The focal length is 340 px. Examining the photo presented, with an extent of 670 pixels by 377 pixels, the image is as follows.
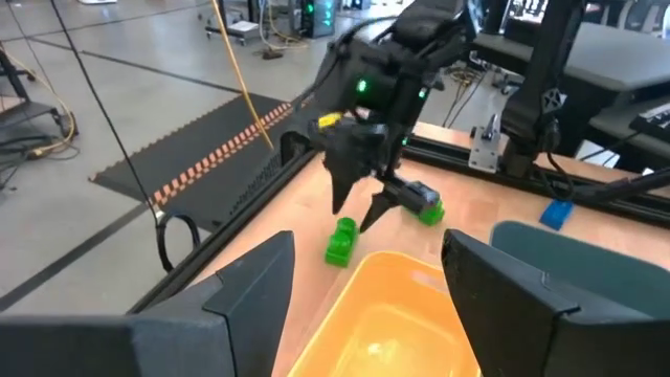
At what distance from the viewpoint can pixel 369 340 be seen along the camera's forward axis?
0.373 m

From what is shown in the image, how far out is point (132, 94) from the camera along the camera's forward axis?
2.874m

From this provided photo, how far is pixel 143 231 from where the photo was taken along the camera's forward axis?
1.652 metres

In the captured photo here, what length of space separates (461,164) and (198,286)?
0.644 m

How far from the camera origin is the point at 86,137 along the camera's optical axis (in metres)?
2.300

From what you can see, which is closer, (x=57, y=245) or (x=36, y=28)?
(x=57, y=245)

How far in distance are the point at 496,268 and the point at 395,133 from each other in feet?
1.044

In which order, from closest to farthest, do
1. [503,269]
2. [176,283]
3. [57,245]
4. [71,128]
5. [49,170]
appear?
[503,269] < [176,283] < [57,245] < [49,170] < [71,128]

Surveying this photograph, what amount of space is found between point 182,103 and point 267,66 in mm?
1156

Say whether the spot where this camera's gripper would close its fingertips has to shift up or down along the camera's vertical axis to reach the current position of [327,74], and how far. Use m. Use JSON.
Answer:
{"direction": "up", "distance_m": 0.140}

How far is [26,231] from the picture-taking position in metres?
1.612

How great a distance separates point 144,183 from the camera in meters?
1.938

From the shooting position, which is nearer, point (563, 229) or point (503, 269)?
point (503, 269)

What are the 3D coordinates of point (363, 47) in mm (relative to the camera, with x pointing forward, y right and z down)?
(336, 26, -143)

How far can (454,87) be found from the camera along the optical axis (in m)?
3.332

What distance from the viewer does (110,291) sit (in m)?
1.380

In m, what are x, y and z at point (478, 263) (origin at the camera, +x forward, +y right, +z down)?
(0.082, 0.034, 0.017)

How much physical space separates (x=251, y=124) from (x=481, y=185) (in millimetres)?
2213

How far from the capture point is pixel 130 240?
1.606m

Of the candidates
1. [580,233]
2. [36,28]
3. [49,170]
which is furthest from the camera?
[36,28]

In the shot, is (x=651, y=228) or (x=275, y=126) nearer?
(x=651, y=228)

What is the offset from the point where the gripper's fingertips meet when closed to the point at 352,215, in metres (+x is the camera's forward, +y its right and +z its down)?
(0.433, 0.013, 0.018)

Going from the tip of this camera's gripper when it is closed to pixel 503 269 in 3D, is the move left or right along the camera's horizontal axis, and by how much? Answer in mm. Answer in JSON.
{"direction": "right", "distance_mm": 27}

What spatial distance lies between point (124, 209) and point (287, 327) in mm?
1743

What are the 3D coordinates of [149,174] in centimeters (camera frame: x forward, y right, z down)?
(201.3, -112.7, -10.3)

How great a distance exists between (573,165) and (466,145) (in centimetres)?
21.6

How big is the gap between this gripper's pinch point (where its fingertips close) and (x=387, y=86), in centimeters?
27.6
